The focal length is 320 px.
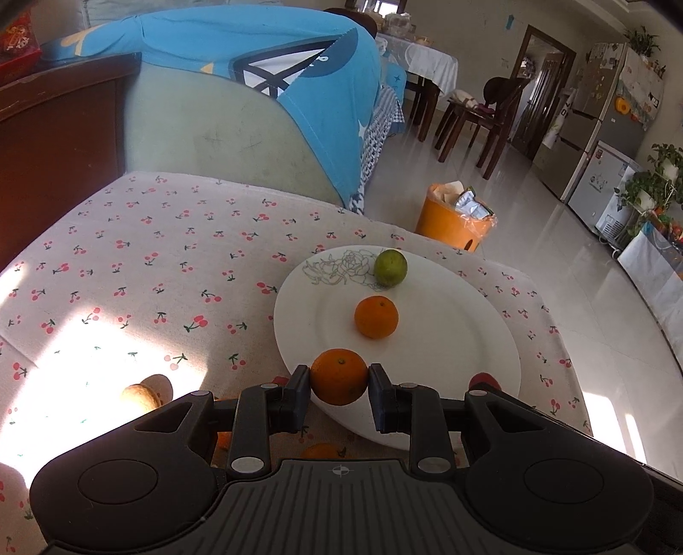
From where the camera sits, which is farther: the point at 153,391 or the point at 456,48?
the point at 456,48

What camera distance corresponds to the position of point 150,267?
0.778ft

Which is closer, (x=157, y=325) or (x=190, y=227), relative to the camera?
(x=157, y=325)

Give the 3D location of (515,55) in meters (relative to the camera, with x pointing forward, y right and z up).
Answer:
(2.954, 2.362, 3.302)

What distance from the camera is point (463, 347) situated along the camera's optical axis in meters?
0.249

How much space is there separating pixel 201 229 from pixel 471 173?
2.060 metres

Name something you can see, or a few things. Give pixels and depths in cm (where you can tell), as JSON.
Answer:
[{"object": "red fruit", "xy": [485, 380]}, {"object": "brown round fruit", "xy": [139, 395], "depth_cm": 14.3}, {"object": "green citrus", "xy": [391, 268], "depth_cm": 26.9}, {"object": "white oval plate", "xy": [448, 342], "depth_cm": 25.0}, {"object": "orange waste bin", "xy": [459, 222], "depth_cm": 70.1}]

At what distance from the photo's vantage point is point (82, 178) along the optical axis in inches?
10.33

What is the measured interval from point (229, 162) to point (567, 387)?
1.445 feet

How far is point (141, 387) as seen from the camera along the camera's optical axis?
147mm

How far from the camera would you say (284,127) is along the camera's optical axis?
303mm

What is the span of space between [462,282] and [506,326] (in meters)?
0.063

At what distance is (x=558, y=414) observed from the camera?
0.726ft

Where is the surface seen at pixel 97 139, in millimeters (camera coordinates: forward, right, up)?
(265, -295, 189)

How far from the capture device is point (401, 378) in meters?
0.216

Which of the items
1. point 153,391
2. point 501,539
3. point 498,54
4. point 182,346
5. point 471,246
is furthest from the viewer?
point 498,54

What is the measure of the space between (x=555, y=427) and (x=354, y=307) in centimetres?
19.7

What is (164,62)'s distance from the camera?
0.253 meters
